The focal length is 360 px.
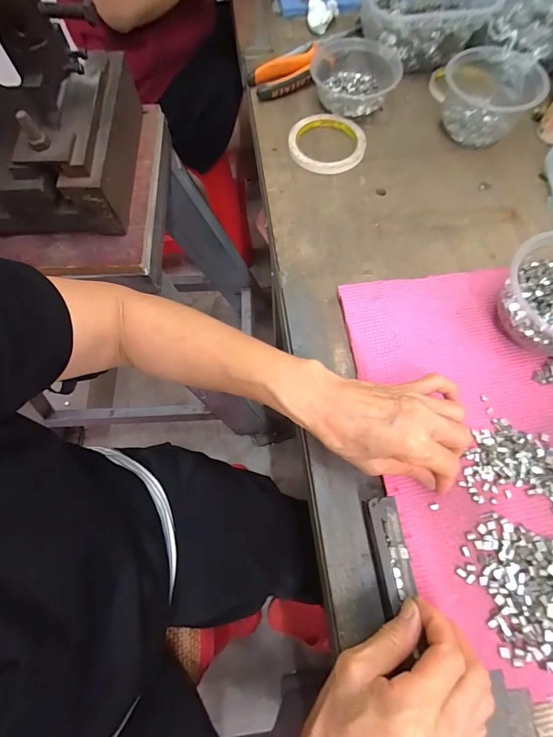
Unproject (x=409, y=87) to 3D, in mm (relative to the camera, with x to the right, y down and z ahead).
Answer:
(191, -403, 523)

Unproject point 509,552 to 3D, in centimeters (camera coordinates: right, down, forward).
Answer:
(18.3, 14.5, 28.6)

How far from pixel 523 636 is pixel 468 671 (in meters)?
0.09

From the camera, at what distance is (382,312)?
372 mm

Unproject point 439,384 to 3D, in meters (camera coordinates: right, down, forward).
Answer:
(0.132, 0.013, 0.297)

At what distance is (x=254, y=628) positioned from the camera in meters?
0.86

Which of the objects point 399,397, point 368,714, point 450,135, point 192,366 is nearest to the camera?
point 368,714

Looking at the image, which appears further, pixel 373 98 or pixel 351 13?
pixel 351 13

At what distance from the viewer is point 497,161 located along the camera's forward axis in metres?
0.46

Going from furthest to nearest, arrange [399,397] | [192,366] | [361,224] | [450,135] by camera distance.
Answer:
1. [450,135]
2. [361,224]
3. [192,366]
4. [399,397]

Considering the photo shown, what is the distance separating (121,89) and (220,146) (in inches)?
14.69

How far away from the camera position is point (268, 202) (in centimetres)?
44.5

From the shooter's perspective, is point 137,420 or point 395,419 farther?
point 137,420

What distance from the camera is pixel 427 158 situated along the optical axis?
1.544 feet

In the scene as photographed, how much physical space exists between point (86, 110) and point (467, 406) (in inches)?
20.64

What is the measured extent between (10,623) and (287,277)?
0.35 m

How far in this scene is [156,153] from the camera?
51.0 cm

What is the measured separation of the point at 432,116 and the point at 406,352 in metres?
0.37

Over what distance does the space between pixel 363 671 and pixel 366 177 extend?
48.2 centimetres

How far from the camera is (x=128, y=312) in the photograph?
314 mm

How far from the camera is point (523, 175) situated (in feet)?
1.49

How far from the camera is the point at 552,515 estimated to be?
30.1cm
